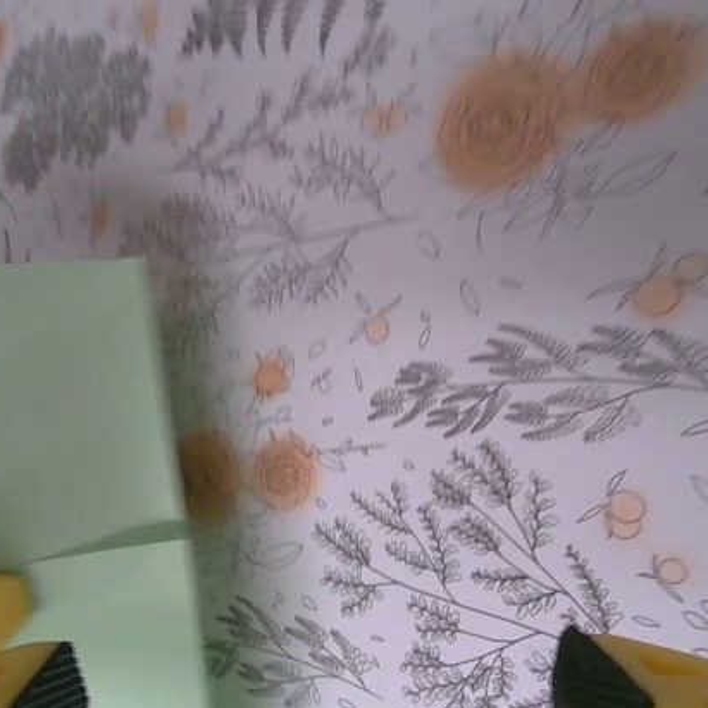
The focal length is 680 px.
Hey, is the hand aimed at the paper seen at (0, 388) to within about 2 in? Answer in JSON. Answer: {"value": false}
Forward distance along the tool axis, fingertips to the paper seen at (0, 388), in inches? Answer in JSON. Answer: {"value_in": 5.2}
